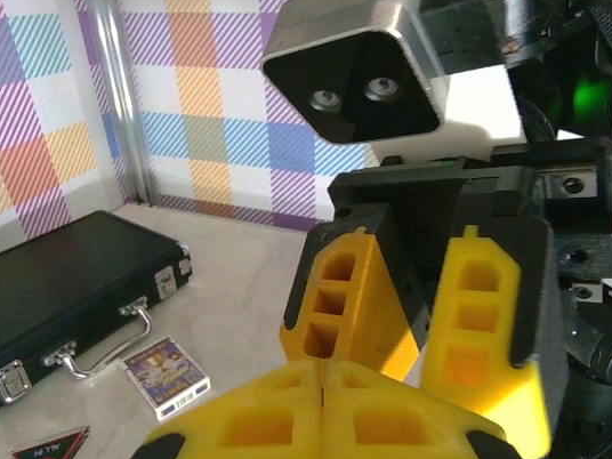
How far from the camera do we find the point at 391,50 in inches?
3.92

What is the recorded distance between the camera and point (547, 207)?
135mm

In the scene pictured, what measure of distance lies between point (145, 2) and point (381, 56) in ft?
2.63

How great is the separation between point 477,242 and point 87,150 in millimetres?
849

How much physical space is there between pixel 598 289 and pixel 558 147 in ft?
0.16

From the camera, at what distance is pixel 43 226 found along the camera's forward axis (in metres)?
0.76

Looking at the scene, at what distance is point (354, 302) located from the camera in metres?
0.13

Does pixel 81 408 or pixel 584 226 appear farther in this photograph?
pixel 81 408

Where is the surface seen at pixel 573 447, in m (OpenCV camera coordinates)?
(0.230, 0.187, 0.380)

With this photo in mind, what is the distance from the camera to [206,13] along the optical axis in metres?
0.73

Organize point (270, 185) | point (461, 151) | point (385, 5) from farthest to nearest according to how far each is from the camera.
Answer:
1. point (270, 185)
2. point (461, 151)
3. point (385, 5)

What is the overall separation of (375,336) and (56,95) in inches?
31.08

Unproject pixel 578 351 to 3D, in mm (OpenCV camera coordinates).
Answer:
(223, 100, 361)

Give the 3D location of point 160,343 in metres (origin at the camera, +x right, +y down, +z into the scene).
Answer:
(-0.166, 0.129, 0.518)

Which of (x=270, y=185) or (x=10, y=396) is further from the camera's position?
(x=270, y=185)

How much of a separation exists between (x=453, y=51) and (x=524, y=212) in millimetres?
45

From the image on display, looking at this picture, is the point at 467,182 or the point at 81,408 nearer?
the point at 467,182

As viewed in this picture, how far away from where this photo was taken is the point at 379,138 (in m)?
0.13

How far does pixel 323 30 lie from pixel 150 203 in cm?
91.1

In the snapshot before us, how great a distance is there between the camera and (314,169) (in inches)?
31.30

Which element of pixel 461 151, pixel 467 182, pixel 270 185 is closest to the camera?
pixel 467 182

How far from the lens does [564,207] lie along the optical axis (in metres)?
0.13

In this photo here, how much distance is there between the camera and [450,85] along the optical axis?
0.13 metres
